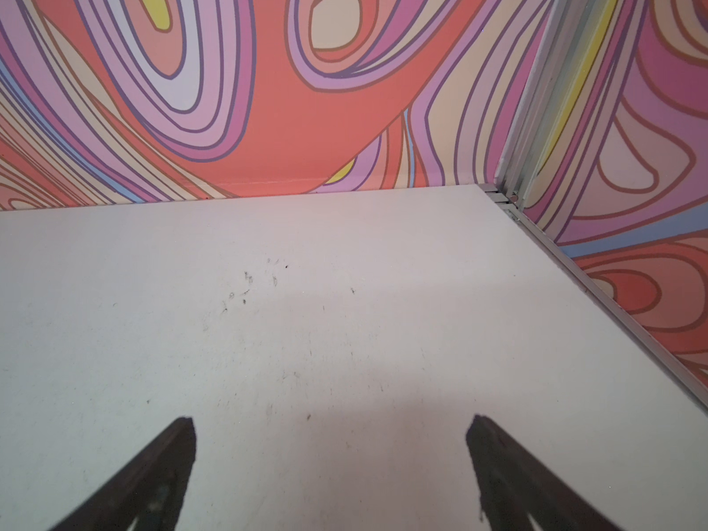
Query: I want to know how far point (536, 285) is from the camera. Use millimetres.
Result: I'd say 288 mm.
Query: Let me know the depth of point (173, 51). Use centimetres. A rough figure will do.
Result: Somewhere near 32 cm.
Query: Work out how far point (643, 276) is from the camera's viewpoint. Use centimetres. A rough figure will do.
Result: 32 cm.
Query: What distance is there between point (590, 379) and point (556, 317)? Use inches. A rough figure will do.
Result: Somewhere around 2 in.
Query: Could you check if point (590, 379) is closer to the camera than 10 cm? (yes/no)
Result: no
